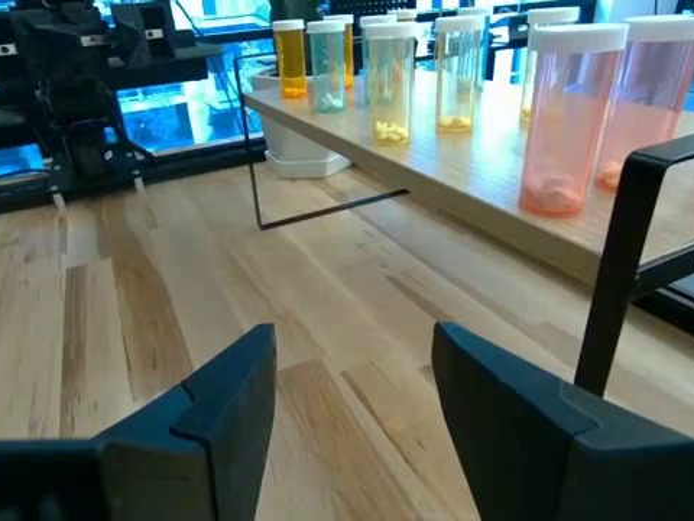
Estimate the distance between the fingertips and the white cap at x=583, y=38. Answer: The fingertips are 0.122 m from the white cap at x=583, y=38.
